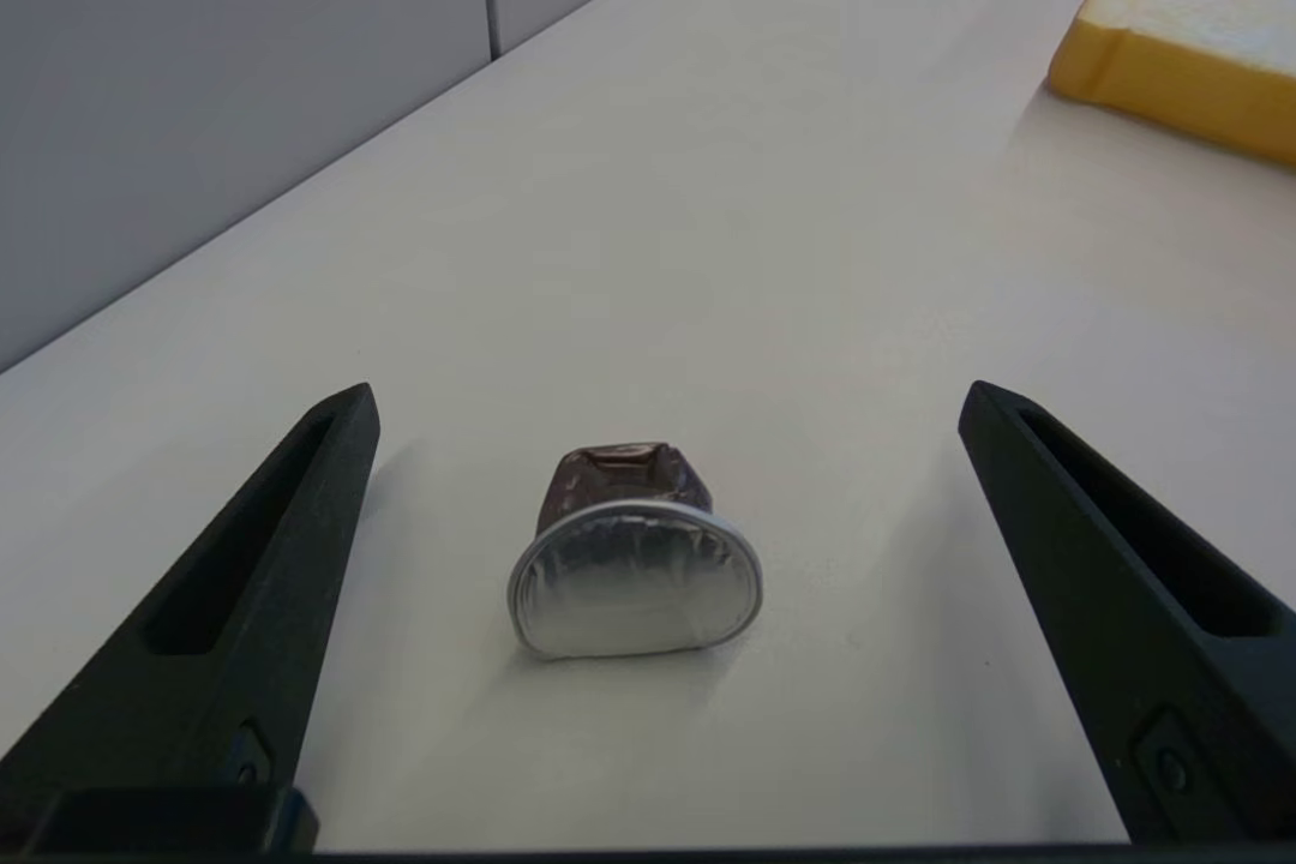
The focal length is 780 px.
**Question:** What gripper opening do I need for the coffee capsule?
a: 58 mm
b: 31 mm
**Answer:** b: 31 mm

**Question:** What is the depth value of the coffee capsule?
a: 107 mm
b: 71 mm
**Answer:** a: 107 mm

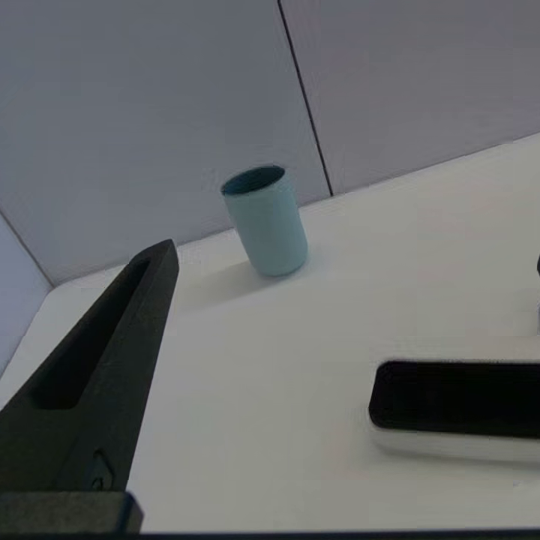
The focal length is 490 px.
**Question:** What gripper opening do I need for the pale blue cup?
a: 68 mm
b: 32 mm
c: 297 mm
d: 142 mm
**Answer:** a: 68 mm

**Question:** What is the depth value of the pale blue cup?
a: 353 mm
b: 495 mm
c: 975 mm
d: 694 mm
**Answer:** b: 495 mm

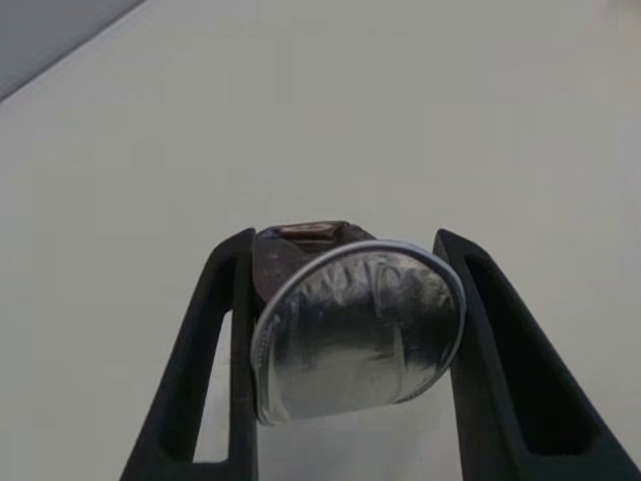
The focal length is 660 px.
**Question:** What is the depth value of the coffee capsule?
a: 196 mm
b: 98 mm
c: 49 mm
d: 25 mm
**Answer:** b: 98 mm

